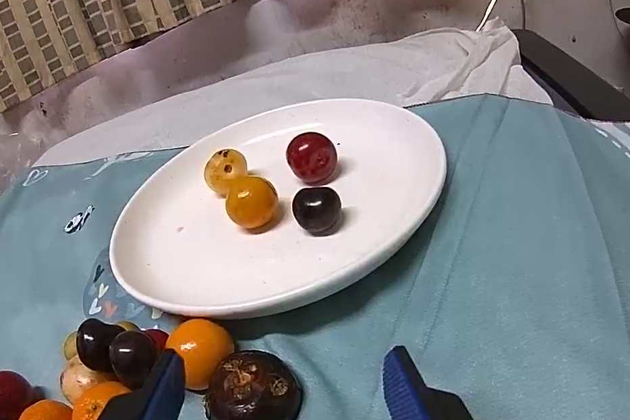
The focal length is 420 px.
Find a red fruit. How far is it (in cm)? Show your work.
Position in the image: (311, 156)
Edge pixels: (293, 137), (331, 176)
Size in the image = sqrt((331 - 293)^2 + (176 - 137)^2) = 54 px
Physical size ≈ 4.1 cm
Distance = focal length * physical size / size in the image = 420 * 4.1 / 54 = 31.9 cm
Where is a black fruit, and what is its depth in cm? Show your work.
Position in the image: (318, 210)
Edge pixels: (315, 187), (318, 236)
Size in the image = sqrt((318 - 315)^2 + (236 - 187)^2) = 49 px
Physical size ≈ 3.2 cm
Distance = focal length * physical size / size in the image = 420 * 3.2 / 49 = 27.4 cm
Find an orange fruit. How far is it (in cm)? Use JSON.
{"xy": [252, 203], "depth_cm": 28.3}
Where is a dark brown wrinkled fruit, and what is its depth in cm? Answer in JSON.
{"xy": [253, 396], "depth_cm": 18.3}
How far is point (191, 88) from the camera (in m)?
1.12
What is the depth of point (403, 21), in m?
0.93
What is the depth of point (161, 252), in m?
0.32
